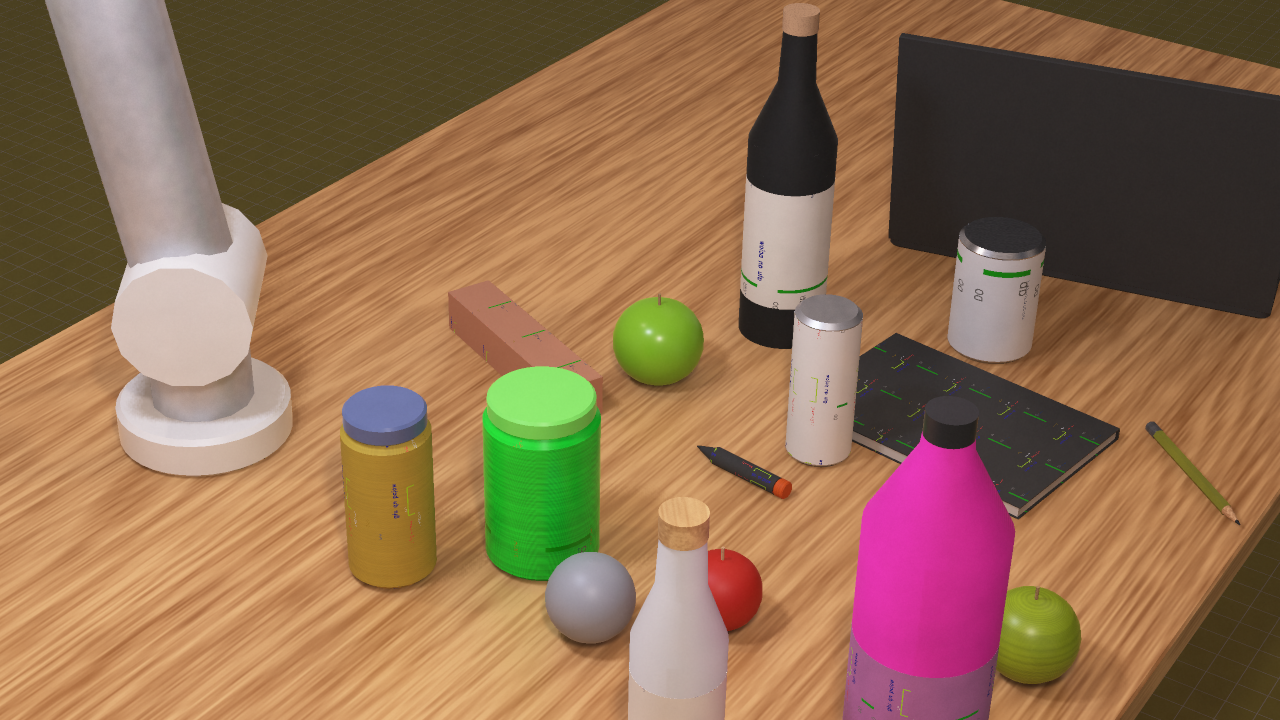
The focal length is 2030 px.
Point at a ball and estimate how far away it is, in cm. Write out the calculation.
Position in the image: (590, 597)
Edge pixels: (590, 552), (590, 643)
Apparent span = 643 − 552 = 91 px
True span ≈ 6.3 cm
Depth = focal length × true span ÷ apparent span = 2030 × 6.3 ÷ 91 = 140.5 cm
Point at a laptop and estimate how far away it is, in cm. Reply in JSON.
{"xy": [1092, 170], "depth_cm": 181.5}
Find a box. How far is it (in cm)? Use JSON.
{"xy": [511, 335], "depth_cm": 171.9}
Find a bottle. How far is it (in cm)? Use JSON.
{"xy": [679, 626], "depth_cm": 119.7}
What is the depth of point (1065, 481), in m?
1.618
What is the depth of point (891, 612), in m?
1.162
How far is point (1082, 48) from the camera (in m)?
2.375
